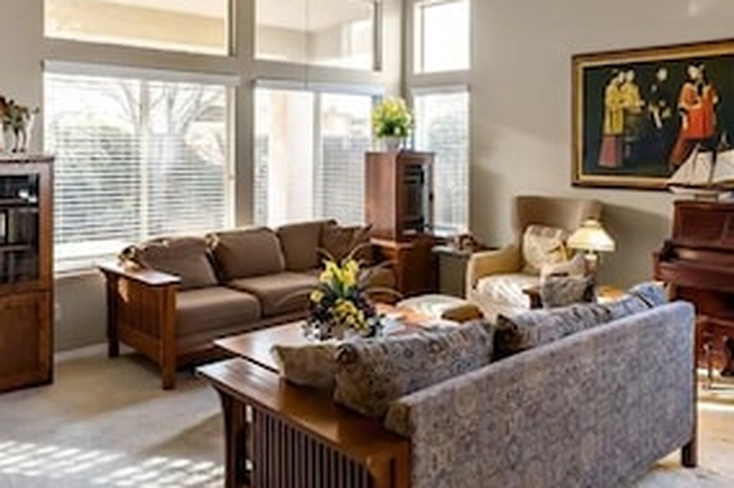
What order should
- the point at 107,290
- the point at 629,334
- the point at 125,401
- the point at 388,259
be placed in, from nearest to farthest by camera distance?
the point at 629,334, the point at 125,401, the point at 107,290, the point at 388,259

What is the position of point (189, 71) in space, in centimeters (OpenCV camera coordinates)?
(-140, -140, 552)

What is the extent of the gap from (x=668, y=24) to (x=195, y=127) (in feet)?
12.3

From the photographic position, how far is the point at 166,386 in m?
4.59

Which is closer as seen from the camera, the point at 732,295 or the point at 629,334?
the point at 629,334

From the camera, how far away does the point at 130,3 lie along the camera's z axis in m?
5.25

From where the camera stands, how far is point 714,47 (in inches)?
187

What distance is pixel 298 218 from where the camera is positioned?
21.5 feet

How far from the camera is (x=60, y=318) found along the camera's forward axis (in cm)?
515

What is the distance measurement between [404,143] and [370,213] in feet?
2.50

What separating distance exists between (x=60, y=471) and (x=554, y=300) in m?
2.43

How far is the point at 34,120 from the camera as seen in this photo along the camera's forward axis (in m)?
4.84

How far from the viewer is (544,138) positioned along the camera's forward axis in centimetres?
591

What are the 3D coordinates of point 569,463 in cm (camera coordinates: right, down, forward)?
(76, 80, 271)

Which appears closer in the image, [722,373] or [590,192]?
[722,373]

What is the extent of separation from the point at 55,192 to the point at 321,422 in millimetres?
3521

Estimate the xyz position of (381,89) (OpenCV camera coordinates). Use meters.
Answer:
(0.15, -1.56, 6.85)

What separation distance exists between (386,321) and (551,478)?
1.46m

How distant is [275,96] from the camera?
616cm

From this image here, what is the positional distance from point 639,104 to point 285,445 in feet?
13.0

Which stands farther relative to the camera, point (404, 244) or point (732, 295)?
point (404, 244)

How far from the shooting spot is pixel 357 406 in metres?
2.29

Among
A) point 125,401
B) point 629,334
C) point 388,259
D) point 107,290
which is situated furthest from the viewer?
point 388,259
